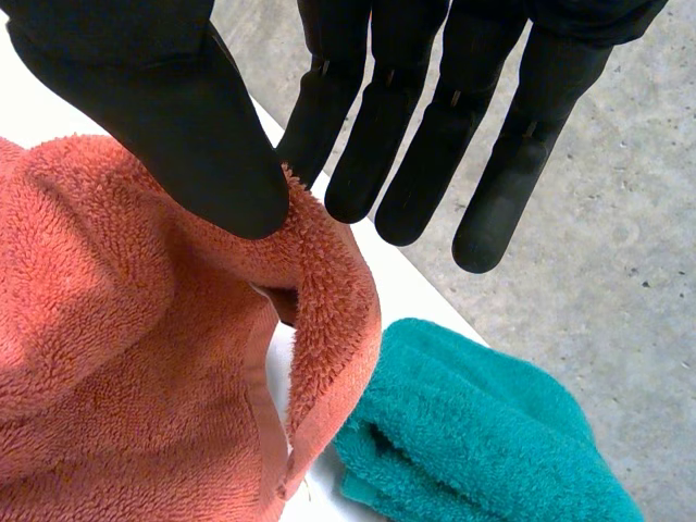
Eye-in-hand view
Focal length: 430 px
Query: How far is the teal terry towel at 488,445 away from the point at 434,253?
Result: 16.9in.
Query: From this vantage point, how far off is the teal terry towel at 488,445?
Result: 8.2in.
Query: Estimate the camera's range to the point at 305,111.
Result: 5.2in.
